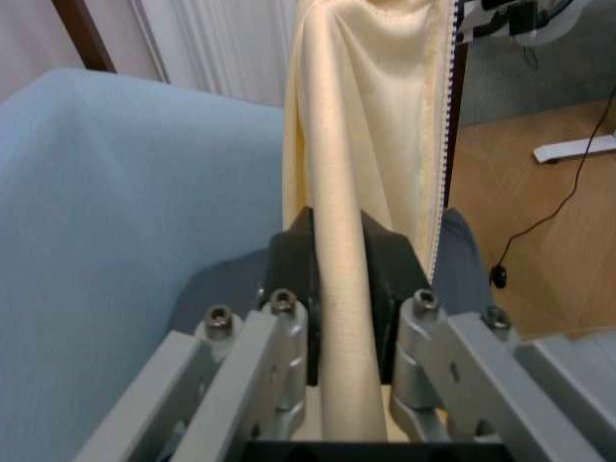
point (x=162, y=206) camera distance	24.7 inches.
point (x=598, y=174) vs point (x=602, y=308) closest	Point (x=602, y=308).
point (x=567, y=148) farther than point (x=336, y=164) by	44.8 inches.
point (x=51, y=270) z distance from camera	17.4 inches.
